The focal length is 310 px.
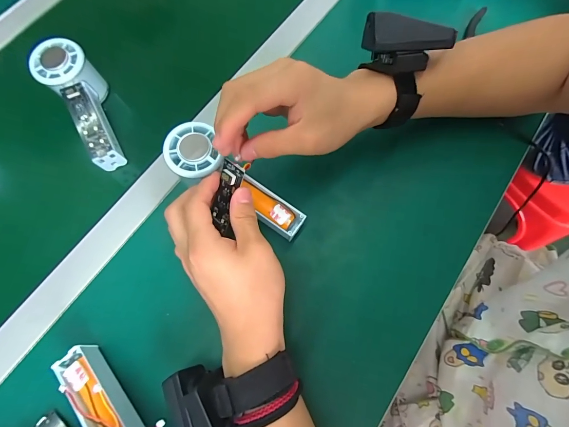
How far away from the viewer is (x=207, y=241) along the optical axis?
0.756 feet

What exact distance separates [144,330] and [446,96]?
36.4 cm

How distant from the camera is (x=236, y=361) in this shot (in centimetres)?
22.9

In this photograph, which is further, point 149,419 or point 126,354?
point 126,354

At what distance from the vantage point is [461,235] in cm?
33.1

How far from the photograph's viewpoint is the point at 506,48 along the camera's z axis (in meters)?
0.279

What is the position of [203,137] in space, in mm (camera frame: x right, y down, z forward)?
(-77, -73, 292)

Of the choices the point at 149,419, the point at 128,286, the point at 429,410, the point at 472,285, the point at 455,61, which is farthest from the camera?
the point at 472,285

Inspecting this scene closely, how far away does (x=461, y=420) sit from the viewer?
0.345m

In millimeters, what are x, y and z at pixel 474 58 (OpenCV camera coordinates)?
(171, -140, 275)

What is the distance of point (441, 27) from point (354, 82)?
0.079 meters

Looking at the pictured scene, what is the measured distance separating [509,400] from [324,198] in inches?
9.61

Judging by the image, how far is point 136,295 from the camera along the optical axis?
0.314m

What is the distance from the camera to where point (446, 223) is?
33.7 centimetres

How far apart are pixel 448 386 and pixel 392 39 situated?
14.53 inches

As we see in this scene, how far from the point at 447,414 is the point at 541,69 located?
0.378 metres

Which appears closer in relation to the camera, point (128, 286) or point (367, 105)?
point (367, 105)

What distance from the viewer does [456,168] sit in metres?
0.352

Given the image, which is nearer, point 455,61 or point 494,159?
point 455,61

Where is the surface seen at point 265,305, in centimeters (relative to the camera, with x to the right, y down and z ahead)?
(-1.5, 7.0, 23.1)

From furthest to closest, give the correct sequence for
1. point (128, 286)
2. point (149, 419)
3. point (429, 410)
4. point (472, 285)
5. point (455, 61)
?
point (472, 285)
point (429, 410)
point (128, 286)
point (455, 61)
point (149, 419)

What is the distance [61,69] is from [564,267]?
0.518m

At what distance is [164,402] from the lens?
24.5 centimetres
